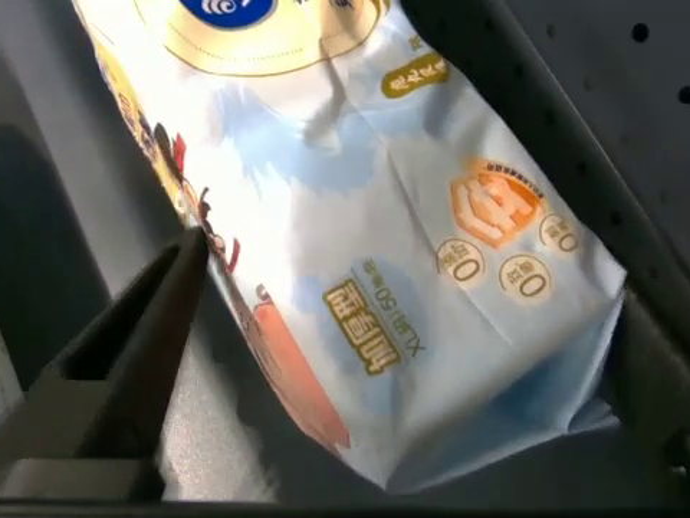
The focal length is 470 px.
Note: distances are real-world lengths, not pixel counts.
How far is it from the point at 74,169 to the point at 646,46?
23.0 cm

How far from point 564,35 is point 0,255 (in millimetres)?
248

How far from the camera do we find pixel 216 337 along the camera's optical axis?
0.183 metres

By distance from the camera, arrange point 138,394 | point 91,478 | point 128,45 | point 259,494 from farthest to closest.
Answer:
point 259,494
point 128,45
point 138,394
point 91,478

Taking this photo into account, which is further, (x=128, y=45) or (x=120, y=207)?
(x=120, y=207)

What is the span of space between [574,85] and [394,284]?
171mm

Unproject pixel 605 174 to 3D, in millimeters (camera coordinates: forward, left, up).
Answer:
(197, -110, 36)

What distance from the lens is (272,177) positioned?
9.1 cm

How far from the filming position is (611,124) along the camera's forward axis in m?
0.194

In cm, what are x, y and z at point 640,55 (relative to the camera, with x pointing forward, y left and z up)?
(17.7, -11.3, 7.8)

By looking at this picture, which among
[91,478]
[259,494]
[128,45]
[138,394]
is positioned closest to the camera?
[91,478]

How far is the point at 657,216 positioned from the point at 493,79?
96 mm

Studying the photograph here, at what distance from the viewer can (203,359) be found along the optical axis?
7.09 inches

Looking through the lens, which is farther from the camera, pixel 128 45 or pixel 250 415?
pixel 250 415

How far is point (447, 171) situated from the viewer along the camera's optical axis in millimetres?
88

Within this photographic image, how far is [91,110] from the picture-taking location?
0.201 metres

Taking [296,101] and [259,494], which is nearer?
[296,101]

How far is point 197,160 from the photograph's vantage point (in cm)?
9.9

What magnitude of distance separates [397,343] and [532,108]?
176 mm

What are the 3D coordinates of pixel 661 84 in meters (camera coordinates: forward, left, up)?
(0.173, -0.118, 0.065)

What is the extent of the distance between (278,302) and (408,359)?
0.026m

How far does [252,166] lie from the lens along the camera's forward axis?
94mm

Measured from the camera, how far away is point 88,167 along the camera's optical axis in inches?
7.64
